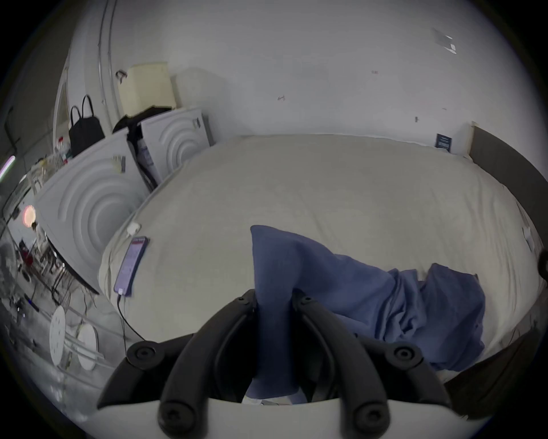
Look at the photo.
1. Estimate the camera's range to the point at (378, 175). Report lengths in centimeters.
Roughly 42 cm.
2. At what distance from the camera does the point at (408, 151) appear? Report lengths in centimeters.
It's 60 cm away.
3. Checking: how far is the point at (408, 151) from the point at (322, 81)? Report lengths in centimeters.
Somewhere around 68 cm.
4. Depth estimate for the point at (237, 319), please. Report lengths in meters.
Roughly 0.07 m.
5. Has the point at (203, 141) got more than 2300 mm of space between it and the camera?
Nope.
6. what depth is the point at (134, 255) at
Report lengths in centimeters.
30 cm.
